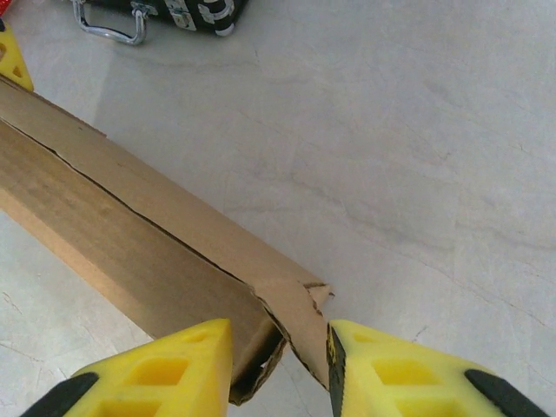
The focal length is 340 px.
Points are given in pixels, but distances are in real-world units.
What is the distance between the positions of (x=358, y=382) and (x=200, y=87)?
36.4 centimetres

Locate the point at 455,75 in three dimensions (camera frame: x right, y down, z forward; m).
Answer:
(0.177, -0.131, 0.330)

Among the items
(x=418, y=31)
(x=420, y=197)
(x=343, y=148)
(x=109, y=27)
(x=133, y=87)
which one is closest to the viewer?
(x=420, y=197)

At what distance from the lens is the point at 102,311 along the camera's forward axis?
1.013 feet

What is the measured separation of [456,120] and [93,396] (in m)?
0.346

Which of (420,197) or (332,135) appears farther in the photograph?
(332,135)

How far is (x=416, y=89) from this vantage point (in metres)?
0.331

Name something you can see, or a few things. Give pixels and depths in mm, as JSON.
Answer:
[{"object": "metal handle", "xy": [108, 32], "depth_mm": 406}]

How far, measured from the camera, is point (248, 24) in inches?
15.35

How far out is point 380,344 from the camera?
0.075m

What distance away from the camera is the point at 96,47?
41.5 cm

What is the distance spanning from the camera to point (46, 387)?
294 millimetres

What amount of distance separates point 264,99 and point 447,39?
0.643ft

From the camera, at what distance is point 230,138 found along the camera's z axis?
0.345 meters

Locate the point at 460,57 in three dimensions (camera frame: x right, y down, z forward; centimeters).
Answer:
(18.5, -15.1, 33.5)

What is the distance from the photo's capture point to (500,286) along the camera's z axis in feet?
0.872

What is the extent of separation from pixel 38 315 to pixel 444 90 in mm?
440

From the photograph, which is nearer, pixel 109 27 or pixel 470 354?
pixel 470 354
